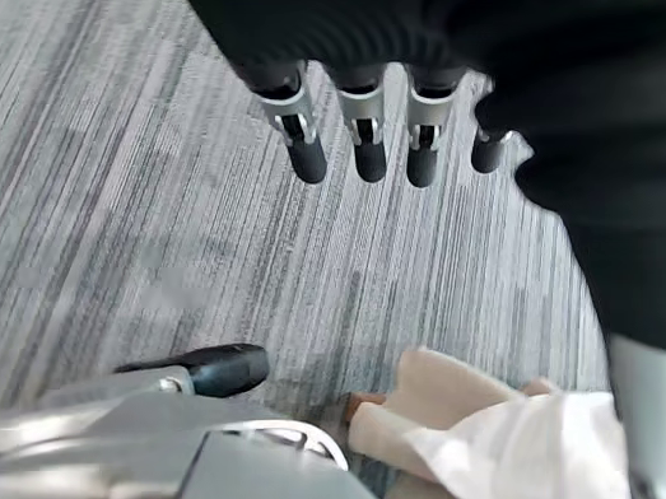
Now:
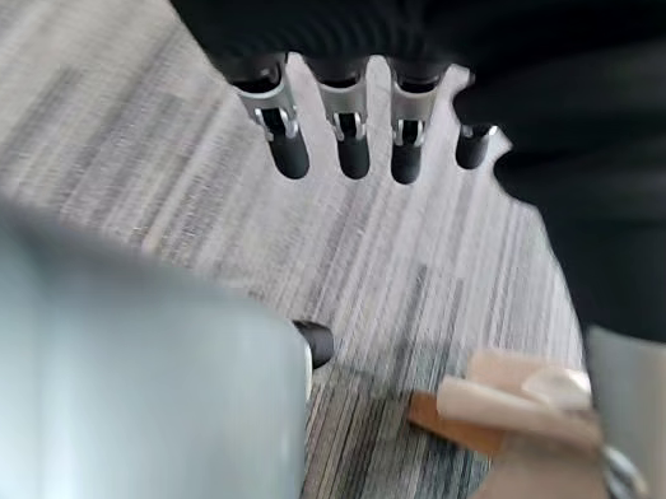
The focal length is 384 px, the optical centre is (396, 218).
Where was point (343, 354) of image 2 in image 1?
[280, 369]
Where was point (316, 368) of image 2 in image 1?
[251, 388]
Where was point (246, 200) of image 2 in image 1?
[165, 230]
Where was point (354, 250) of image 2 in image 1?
[284, 267]
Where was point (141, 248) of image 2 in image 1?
[57, 293]
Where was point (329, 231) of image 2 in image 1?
[256, 251]
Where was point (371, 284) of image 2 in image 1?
[304, 298]
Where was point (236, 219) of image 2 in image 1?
[156, 251]
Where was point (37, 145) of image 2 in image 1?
out of view
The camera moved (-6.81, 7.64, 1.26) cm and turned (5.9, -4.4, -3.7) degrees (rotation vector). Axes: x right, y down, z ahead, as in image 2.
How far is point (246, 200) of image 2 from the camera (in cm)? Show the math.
Match in image 1: (165, 230)
Lens distortion: small
Without the rotation = (165, 230) rotated by (-5.9, 4.4, 3.7) degrees = (201, 255)
Shift in y = 255 - 200 = 55 px
Pixels from centre = 255 - 218 = 37 px
Depth = (focal length * move down - pixels from centre * move ahead) / shift = (384 * 7.64 - 37 * 1.26) / 55 = (2933.76 - 46.62) / 55 = 2887.14 / 55 = 52.5 cm
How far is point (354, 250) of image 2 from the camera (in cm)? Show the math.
Match in image 1: (284, 267)
Lens distortion: small
Without the rotation = (284, 267) rotated by (-5.9, 4.4, 3.7) degrees = (310, 300)
Shift in y = 300 - 250 = 50 px
Pixels from centre = 300 - 218 = 82 px
Depth = (focal length * move down - pixels from centre * move ahead) / shift = (384 * 7.64 - 82 * 1.26) / 50 = (2933.76 - 103.32) / 50 = 2830.44 / 50 = 56.6 cm
